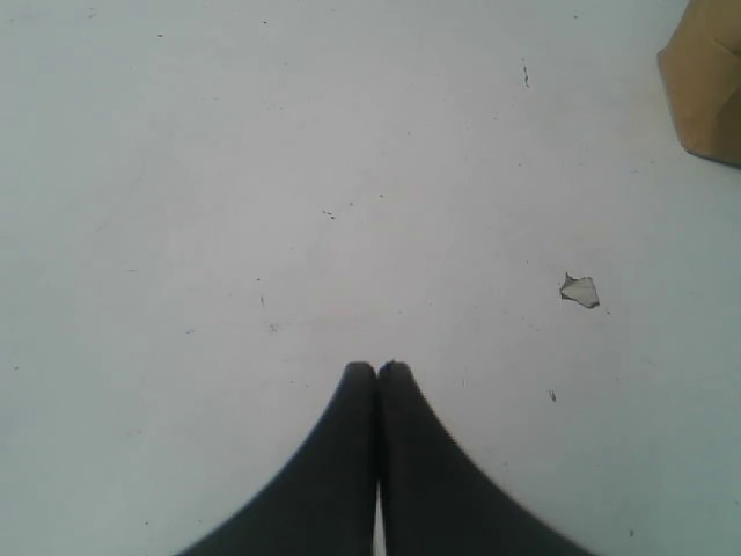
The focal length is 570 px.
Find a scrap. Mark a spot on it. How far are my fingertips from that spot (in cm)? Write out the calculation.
Where the fingertips would meet: pixel (376, 404), depth ~ 12.0 cm
Scrap: pixel (579, 289), depth ~ 29.8 cm
Forward = object depth - fingertip depth = 29.8 - 12.0 = 17.8 cm
Right of the fingertips ~ 10.8 cm
Down from the fingertips ~ -1.3 cm
Distance = sqrt(forward**2 + right**2 + down**2) = sqrt(17.8**2 + 10.8**2 + (-1.3)**2) = 20.9 cm
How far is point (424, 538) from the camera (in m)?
0.061
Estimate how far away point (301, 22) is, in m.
0.442
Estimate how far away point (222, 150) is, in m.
0.332
